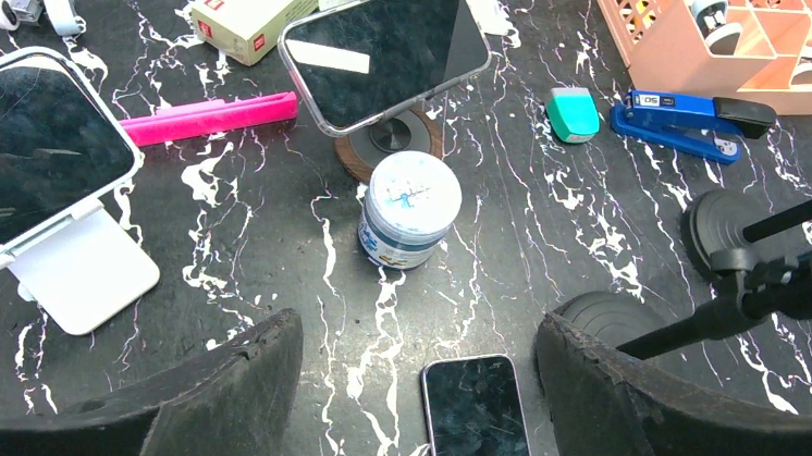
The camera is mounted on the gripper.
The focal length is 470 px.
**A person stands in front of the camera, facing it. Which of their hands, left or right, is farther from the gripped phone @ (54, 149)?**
left

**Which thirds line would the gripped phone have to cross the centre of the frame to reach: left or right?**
right

